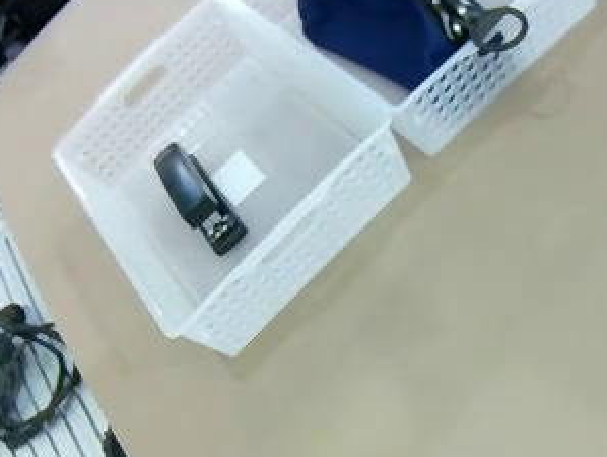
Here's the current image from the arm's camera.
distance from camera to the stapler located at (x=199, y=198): 604 millimetres
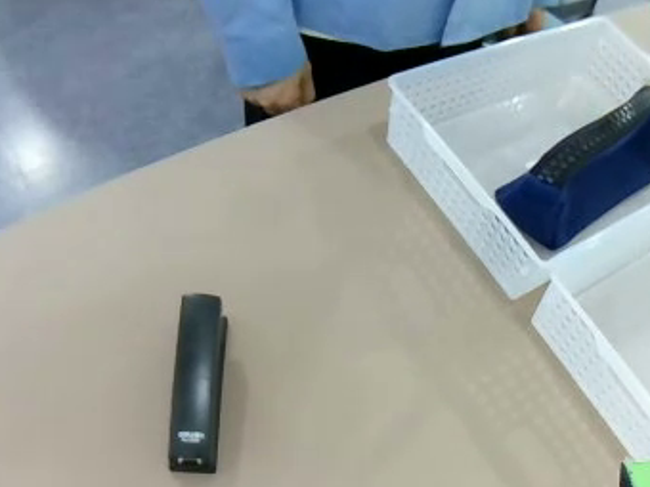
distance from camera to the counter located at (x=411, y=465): 473 millimetres
